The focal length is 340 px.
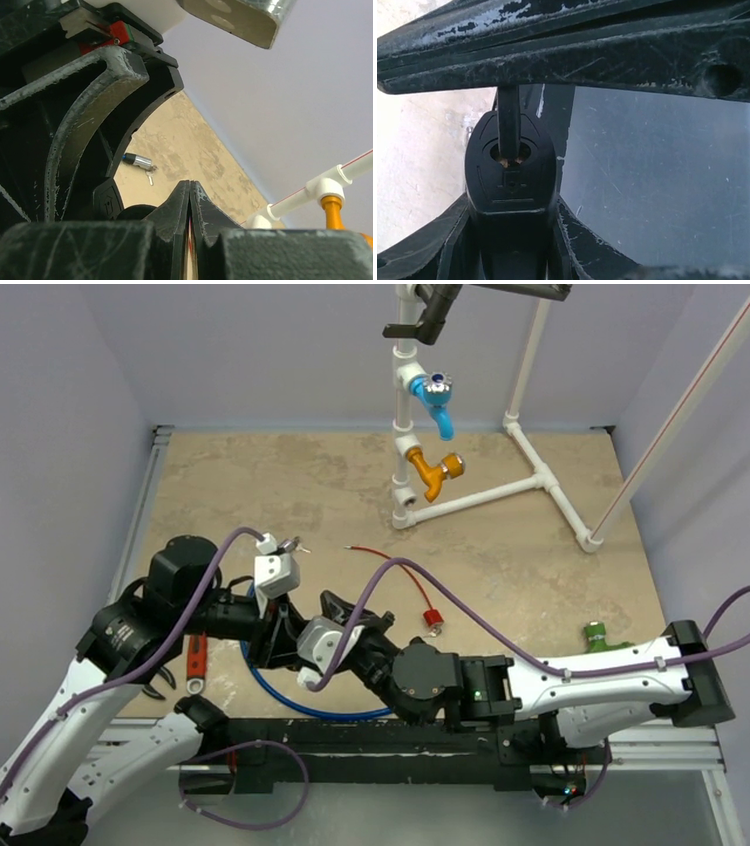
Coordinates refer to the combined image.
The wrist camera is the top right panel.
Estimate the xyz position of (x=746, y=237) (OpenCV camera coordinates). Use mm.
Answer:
(301, 161, 593)

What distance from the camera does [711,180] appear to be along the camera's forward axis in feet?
1.96

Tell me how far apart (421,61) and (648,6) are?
4.9 centimetres

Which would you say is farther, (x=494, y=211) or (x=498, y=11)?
(x=494, y=211)

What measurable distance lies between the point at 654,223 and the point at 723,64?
1.568ft

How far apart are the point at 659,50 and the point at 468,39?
0.04 metres

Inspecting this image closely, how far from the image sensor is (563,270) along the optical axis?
33 millimetres

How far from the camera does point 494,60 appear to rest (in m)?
0.07

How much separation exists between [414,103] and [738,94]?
41.2cm

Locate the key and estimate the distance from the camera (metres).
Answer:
(507, 116), 0.095 metres

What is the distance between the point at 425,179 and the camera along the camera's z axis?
1.300 feet

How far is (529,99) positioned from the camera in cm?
48.9

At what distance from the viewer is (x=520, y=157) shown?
10.6 cm

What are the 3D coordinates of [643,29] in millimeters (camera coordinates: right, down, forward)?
(16, -22, 69)

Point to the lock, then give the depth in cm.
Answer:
(509, 184), 9.8 cm

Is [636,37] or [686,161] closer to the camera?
[636,37]

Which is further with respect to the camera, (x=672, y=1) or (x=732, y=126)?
(x=732, y=126)

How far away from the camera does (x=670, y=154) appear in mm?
574

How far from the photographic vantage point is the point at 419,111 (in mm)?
417
